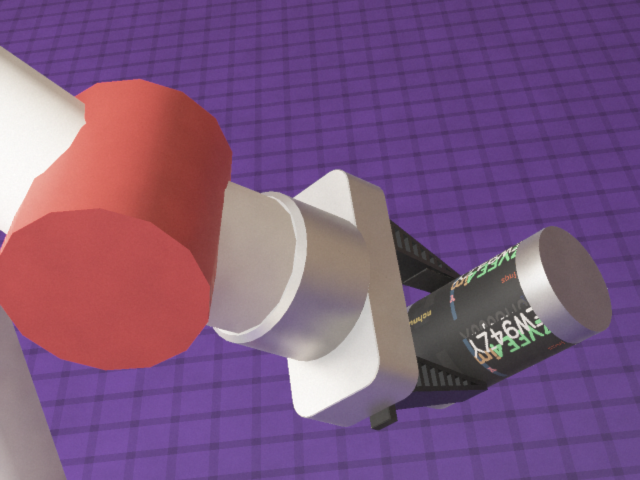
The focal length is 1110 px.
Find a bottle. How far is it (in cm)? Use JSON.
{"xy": [513, 309], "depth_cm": 56.5}
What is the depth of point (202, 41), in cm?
168.8
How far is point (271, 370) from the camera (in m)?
1.12
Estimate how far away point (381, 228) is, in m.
0.56
